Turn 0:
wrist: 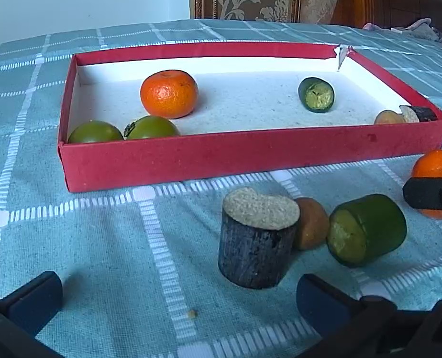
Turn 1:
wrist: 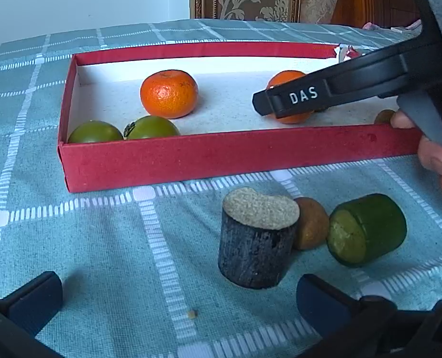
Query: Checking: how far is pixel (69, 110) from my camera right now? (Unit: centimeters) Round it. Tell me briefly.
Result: 24 centimetres, roughly.
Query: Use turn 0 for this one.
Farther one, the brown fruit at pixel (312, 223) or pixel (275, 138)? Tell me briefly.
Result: Probably pixel (275, 138).
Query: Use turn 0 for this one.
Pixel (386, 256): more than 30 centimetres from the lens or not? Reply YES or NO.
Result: NO
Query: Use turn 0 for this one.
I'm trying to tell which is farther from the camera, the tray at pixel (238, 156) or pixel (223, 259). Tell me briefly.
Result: That's the tray at pixel (238, 156).
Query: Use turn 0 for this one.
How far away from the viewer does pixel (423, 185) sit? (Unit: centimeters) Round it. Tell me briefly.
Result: The depth is 18 centimetres.
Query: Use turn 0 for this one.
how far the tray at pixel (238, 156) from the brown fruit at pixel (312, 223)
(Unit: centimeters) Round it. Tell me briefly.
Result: approx 7 centimetres
